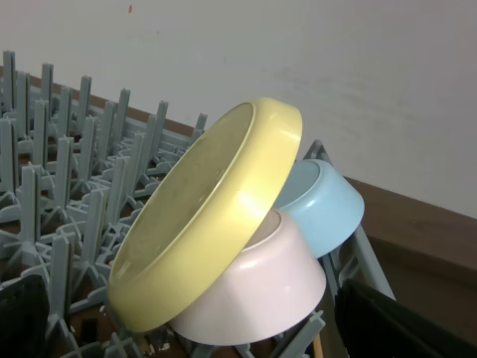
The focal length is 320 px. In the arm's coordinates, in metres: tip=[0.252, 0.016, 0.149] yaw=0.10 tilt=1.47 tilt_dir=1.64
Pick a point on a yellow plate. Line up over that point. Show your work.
Yellow plate: at (209, 204)
Going straight down, the gripper lands: below the image
Error right in the image ≈ 0.010 m
Error up in the image ≈ 0.056 m
Image right, in the arm's axes = (cos(yaw), sin(yaw)) = (cos(0.10), sin(0.10)) = (0.995, 0.100)
Image up, in the arm's axes = (-sin(yaw), cos(yaw)) = (-0.100, 0.995)
Move = error right × image right + error up × image up = 0.010 × (0.995, 0.100) + 0.056 × (-0.100, 0.995) = (0.004, 0.057) m
Goal = tip + move = (0.252, 0.016) + (0.004, 0.057) = (0.256, 0.073) m
Length of the move = √(0.004² + 0.057²) = 0.057 m
Lined up before the move (within 0.02 m)? 0.057 ≥ 0.02, so no
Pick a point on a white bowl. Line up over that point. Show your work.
White bowl: at (264, 294)
Going straight down, the gripper lands: below the image
Error right in the image ≈ 0.062 m
Error up in the image ≈ 0.060 m
Image right, in the arm's axes = (cos(yaw), sin(yaw)) = (cos(0.10), sin(0.10)) = (0.995, 0.100)
Image up, in the arm's axes = (-sin(yaw), cos(yaw)) = (-0.100, 0.995)
Move = error right × image right + error up × image up = 0.062 × (0.995, 0.100) + 0.060 × (-0.100, 0.995) = (0.056, 0.066) m
Goal = tip + move = (0.252, 0.016) + (0.056, 0.066) = (0.308, 0.082) m
Length of the move = √(0.056² + 0.066²) = 0.087 m
Lined up before the move (within 0.02 m)? 0.087 ≥ 0.02, so no
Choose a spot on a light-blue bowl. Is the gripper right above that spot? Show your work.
Light-blue bowl: at (324, 204)
Going straight down, the gripper lands: below the image
Error right in the image ≈ 0.128 m
Error up in the image ≈ 0.155 m
Image right, in the arm's axes = (cos(yaw), sin(yaw)) = (cos(0.10), sin(0.10)) = (0.995, 0.100)
Image up, in the arm's axes = (-sin(yaw), cos(yaw)) = (-0.100, 0.995)
Move = error right × image right + error up × image up = 0.128 × (0.995, 0.100) + 0.155 × (-0.100, 0.995) = (0.112, 0.167) m
Goal = tip + move = (0.252, 0.016) + (0.112, 0.167) = (0.364, 0.183) m
Length of the move = √(0.112² + 0.167²) = 0.201 m
Lined up (within 0.02 m)? 0.201 ≥ 0.02, so no
